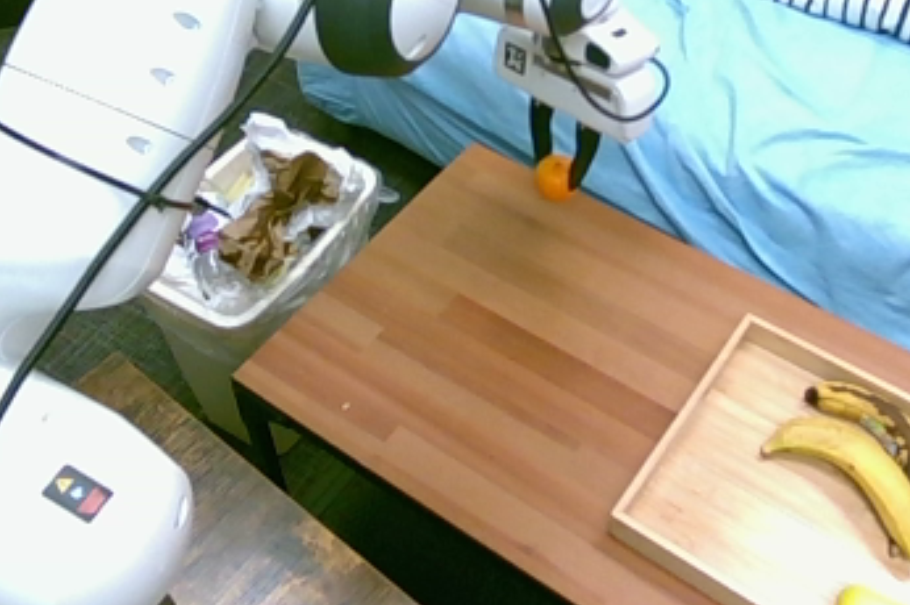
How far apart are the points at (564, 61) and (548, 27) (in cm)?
13.9
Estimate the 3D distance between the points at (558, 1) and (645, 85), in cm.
17.7
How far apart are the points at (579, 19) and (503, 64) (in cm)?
23.6
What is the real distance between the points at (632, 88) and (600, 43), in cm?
5.5
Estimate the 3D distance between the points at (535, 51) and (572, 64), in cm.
6.1
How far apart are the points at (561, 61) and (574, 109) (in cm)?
5.9
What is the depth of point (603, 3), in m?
0.983
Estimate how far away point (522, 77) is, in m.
1.173
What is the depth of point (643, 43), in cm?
106.4
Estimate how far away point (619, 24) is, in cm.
107.3
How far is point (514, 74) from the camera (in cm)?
118.0
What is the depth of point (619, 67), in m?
1.041
